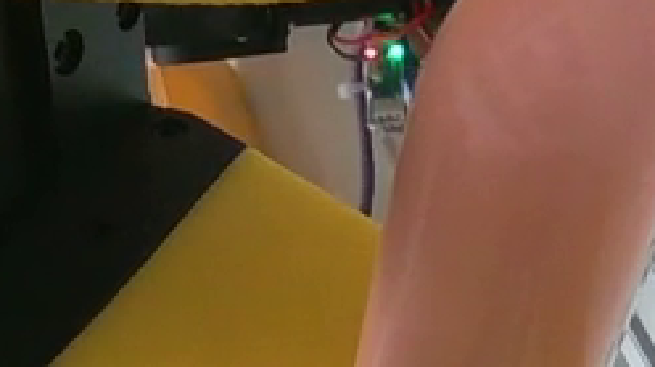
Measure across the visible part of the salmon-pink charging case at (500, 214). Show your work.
Physical span ≈ 2.1 cm
Edge pixels: (393, 177), (645, 265)
Span in pixels = √((645 - 393)² + (265 - 177)²) = 267 px
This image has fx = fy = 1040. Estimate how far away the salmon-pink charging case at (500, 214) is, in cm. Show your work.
Distance = focal length × physical span / span in pixels = 1040 × 2.1 / 267 = 8.2 cm
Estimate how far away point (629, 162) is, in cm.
7.6
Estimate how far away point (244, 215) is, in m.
0.139
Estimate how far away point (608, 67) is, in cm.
7.4
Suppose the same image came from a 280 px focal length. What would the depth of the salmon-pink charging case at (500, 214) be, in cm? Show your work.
Distance = focal length × physical span / span in pixels = 280 × 2.1 / 267 = 2.2 cm
